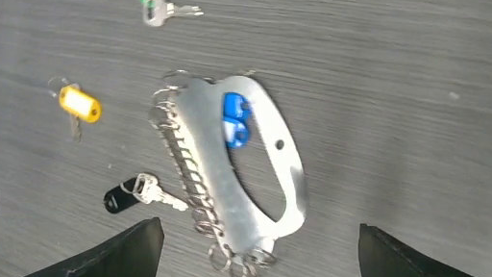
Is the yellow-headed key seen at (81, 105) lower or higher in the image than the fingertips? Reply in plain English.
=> In the image, the yellow-headed key seen at (81, 105) appears higher than the fingertips.
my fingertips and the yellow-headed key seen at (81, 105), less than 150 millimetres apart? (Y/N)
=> N
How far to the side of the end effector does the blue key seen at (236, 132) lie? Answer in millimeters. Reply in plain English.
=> Roughly 19 millimetres to the left for the blue key seen at (236, 132).
